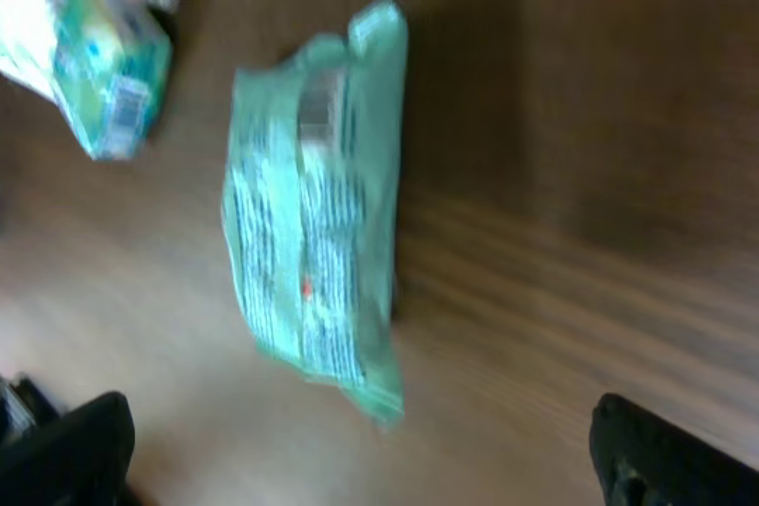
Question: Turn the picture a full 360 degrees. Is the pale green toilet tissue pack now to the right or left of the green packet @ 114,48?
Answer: right

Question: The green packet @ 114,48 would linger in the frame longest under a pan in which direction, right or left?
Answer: left

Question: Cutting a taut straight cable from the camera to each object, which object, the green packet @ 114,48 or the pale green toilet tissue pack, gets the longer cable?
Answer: the green packet

